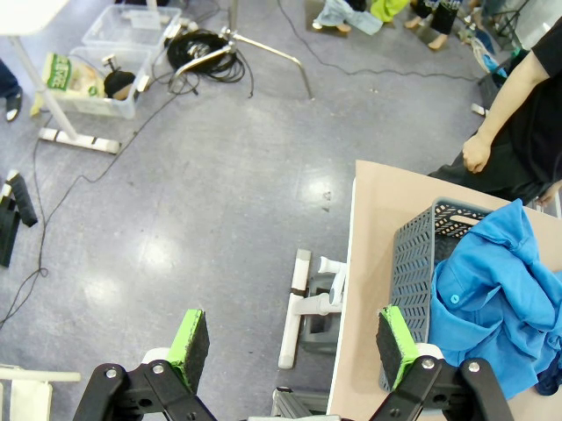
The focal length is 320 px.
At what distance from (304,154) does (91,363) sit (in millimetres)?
1374

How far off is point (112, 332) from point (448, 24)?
9.244ft

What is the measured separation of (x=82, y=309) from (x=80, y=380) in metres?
0.323

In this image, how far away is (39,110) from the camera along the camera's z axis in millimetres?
1349

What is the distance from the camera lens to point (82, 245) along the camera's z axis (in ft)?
4.001

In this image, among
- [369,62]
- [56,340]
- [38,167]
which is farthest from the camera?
[369,62]

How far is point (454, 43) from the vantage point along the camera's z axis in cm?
211.5

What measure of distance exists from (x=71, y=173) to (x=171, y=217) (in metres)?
0.582

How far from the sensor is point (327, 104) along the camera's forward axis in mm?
1647

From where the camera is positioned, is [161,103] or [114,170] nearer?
[114,170]

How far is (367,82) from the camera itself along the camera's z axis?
175.6cm

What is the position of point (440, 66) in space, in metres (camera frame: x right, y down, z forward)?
(1.151, -1.047, 1.958)

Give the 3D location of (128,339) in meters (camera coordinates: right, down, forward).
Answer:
(-0.634, 0.537, 1.139)

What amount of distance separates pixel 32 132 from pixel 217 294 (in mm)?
1343

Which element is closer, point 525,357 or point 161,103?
point 525,357

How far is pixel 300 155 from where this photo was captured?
1.517 meters

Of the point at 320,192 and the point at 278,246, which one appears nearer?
the point at 278,246

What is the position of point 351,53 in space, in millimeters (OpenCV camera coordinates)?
(440, -992, 1818)

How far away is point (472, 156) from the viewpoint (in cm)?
77.8

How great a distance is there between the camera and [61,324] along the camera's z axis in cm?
109.6

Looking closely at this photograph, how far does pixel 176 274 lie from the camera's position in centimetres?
125.6

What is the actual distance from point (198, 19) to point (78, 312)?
5.862 ft

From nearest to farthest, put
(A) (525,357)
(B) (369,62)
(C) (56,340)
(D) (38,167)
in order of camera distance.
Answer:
1. (A) (525,357)
2. (C) (56,340)
3. (D) (38,167)
4. (B) (369,62)
